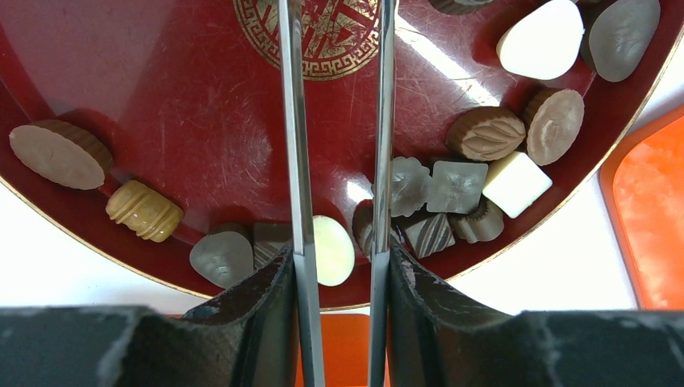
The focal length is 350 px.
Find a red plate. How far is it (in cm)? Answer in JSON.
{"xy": [152, 70], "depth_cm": 15.2}
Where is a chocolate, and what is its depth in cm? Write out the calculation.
Position in the image: (485, 135)
Endpoints: (448, 133), (524, 133)
Size in pixels = 524 - 448 = 76 px
True size ≈ 3.5 cm
Distance from the camera = focal length · true size / size in pixels = 350 · 3.5 / 76 = 16.1 cm
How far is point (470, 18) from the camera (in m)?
0.153
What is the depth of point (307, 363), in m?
0.106
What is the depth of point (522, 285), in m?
0.229
